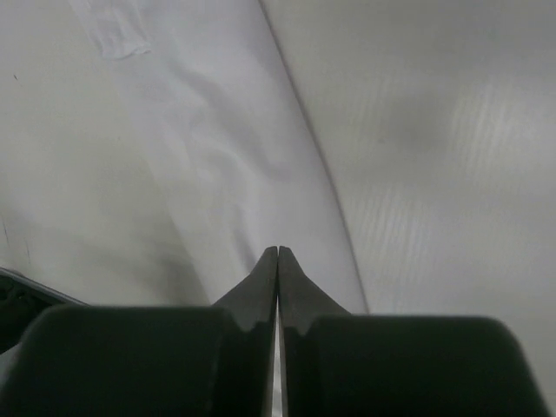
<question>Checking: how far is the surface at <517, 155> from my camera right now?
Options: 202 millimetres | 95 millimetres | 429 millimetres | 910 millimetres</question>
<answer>202 millimetres</answer>
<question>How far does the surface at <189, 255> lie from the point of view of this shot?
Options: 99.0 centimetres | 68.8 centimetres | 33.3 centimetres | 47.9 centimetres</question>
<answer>33.3 centimetres</answer>
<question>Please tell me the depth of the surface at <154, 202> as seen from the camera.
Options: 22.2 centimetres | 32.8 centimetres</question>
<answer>32.8 centimetres</answer>
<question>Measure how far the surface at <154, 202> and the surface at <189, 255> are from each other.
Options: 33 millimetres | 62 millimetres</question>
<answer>62 millimetres</answer>
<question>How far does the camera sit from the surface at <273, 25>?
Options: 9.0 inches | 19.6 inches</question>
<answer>9.0 inches</answer>
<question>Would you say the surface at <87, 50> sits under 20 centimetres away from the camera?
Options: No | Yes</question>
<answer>No</answer>
